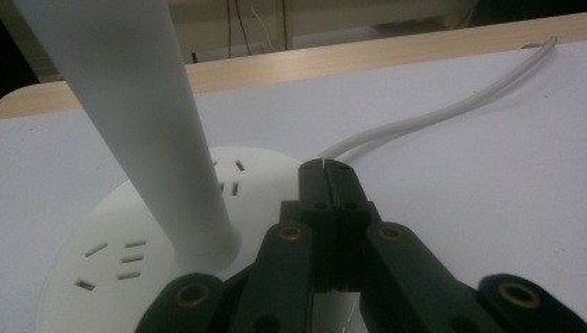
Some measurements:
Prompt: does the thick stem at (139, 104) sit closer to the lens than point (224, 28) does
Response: Yes.

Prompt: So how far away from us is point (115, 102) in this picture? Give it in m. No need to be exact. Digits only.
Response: 0.06

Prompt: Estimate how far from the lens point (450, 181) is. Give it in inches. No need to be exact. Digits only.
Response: 7

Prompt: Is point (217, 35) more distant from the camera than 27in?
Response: Yes.

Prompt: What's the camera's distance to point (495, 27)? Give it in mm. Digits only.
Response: 356

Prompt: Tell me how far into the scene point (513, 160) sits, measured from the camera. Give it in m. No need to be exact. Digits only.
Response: 0.18

